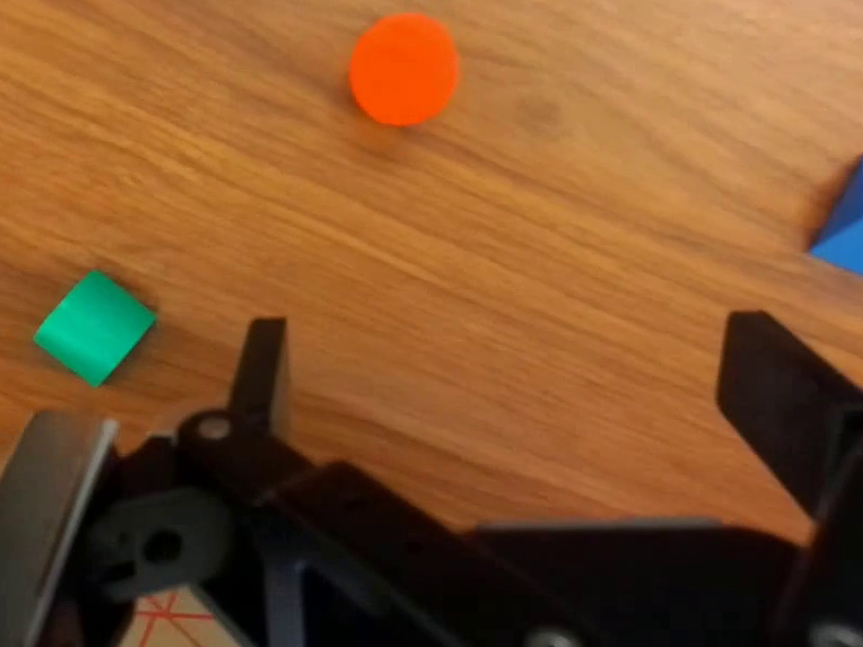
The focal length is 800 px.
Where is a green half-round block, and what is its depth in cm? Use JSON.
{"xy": [98, 321], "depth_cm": 29.0}
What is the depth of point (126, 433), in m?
0.320
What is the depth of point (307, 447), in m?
0.322
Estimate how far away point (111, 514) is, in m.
0.107
